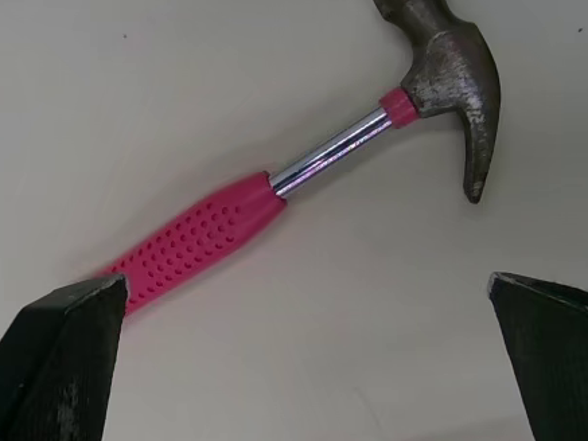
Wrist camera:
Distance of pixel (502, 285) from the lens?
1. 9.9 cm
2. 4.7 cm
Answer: 1. 9.9 cm
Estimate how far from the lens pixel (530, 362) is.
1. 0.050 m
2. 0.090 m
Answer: 2. 0.090 m
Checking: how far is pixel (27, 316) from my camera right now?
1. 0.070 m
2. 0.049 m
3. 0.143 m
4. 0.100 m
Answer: 1. 0.070 m
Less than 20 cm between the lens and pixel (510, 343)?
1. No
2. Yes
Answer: 2. Yes
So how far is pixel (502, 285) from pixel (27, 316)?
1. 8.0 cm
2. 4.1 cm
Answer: 1. 8.0 cm
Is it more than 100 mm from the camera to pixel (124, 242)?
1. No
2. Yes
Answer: 2. Yes
